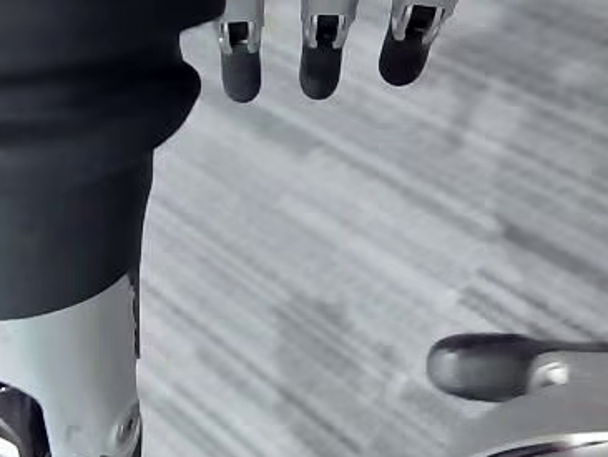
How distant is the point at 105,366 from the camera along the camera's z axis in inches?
2.95

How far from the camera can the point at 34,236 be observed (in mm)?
56

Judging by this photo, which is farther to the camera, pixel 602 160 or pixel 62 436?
pixel 602 160

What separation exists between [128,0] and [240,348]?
0.602 meters

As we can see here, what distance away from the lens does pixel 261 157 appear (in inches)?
25.27

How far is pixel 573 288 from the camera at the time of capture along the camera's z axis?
1.765ft

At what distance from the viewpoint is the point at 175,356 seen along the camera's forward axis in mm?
638

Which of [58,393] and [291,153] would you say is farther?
[291,153]

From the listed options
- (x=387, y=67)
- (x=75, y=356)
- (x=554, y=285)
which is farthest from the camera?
(x=554, y=285)

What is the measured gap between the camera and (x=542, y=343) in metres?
0.534

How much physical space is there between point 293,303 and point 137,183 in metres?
0.552

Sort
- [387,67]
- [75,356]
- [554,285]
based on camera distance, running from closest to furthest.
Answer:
[75,356] < [387,67] < [554,285]

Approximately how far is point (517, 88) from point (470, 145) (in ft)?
0.253

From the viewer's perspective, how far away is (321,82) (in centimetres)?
19.5

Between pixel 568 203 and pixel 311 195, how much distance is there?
274 mm

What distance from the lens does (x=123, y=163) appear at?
5.8 centimetres

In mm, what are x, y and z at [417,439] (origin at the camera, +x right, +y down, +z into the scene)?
(120, 225, 562)

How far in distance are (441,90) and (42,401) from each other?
0.582 metres

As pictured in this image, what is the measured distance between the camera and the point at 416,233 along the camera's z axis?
0.581 meters

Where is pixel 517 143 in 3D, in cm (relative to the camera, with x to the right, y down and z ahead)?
(22.9, -9.3, 56.2)

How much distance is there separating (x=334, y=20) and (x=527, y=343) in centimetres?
46.3

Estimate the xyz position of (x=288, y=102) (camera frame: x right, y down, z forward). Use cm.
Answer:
(-2.1, -16.4, 64.1)

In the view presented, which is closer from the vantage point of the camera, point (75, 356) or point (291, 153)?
point (75, 356)
